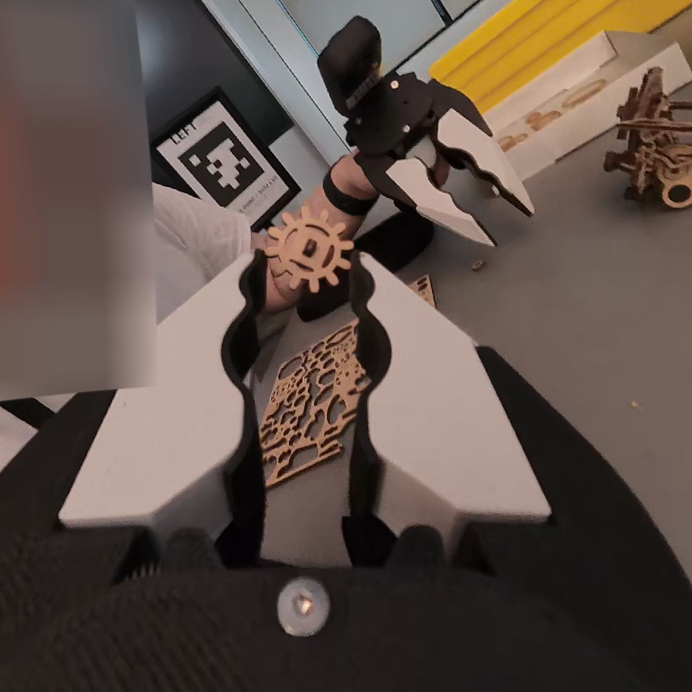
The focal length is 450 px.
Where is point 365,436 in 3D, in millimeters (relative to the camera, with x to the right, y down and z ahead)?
(3, 14, 77)

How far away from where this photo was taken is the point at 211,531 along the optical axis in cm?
7.6

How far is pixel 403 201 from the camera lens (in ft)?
1.137

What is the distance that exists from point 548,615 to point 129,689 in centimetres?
4.4

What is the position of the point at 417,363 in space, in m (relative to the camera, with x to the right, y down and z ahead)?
(0.014, 0.003, 0.092)

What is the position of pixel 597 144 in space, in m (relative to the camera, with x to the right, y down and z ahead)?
(0.215, -0.176, 0.388)

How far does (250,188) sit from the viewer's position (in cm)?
102.5

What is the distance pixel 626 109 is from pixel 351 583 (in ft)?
1.027

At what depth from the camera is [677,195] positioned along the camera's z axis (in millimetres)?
269

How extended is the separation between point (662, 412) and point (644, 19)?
51.0cm

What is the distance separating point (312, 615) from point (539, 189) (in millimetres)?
416

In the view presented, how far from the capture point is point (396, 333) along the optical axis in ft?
0.324

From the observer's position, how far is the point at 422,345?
0.316ft

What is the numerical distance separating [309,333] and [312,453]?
0.191 meters

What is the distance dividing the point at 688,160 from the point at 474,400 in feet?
0.849

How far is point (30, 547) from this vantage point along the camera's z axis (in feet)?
0.197

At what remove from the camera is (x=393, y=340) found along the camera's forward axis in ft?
0.317

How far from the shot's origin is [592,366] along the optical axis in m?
0.233
